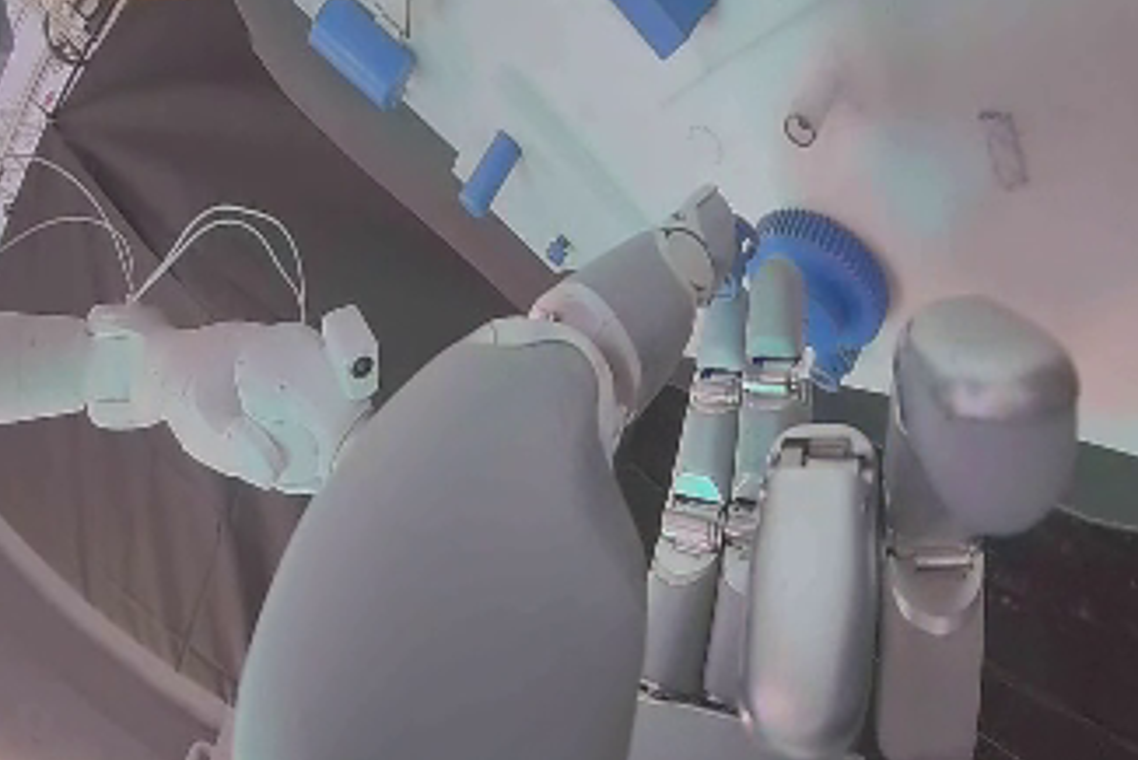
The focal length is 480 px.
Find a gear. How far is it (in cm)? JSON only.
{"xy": [817, 281], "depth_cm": 16.6}
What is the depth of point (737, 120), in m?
0.147
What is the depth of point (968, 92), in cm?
8.4
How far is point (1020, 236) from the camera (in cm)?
10.2
